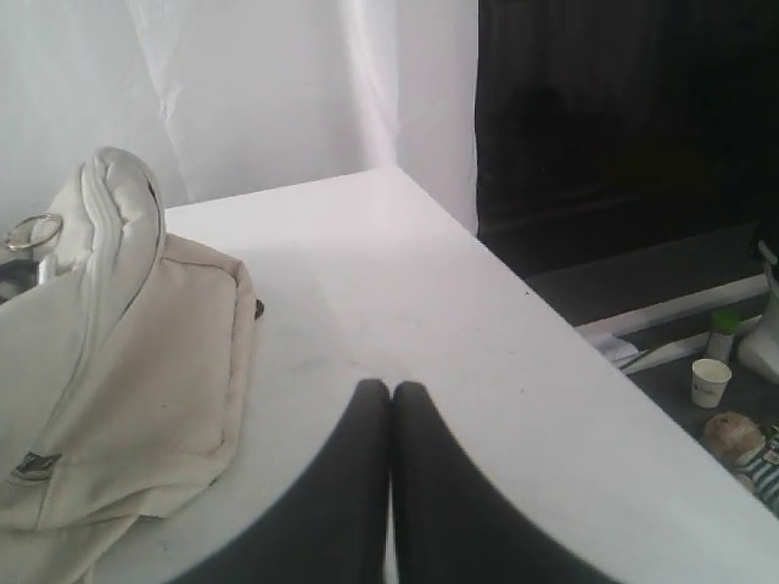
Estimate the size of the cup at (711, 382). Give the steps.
Actual size ~ 9.8 cm
Opposite edges: (710, 408), (713, 361)
Apparent size = sqrt((713 - 710)**2 + (408 - 361)**2) = 47 px
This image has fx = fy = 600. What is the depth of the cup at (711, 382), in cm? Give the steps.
Distance from the camera = focal length * actual size / apparent size = 600 * 9.8 / 47 = 125.1 cm
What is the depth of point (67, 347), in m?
0.251
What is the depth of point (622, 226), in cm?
201.7
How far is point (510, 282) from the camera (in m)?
0.500
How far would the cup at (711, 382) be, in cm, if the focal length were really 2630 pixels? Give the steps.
Distance from the camera = focal length * actual size / apparent size = 2630 * 9.8 / 47 = 548.4 cm
